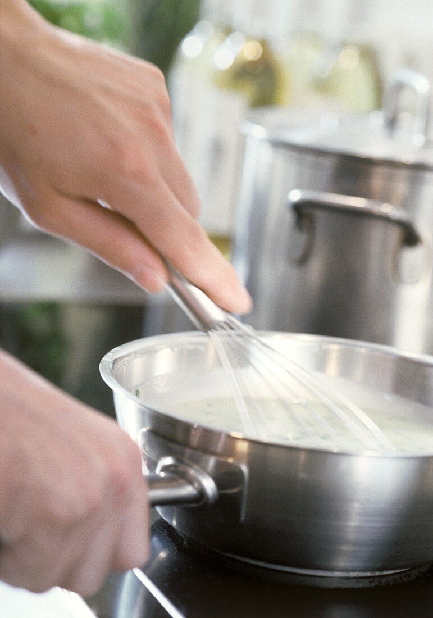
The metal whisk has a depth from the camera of 829 millimetres.
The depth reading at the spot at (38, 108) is 729 millimetres.
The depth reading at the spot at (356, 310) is 1126 millimetres.
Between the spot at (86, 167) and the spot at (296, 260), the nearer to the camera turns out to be the spot at (86, 167).
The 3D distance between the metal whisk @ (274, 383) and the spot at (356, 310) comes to 311 millimetres.
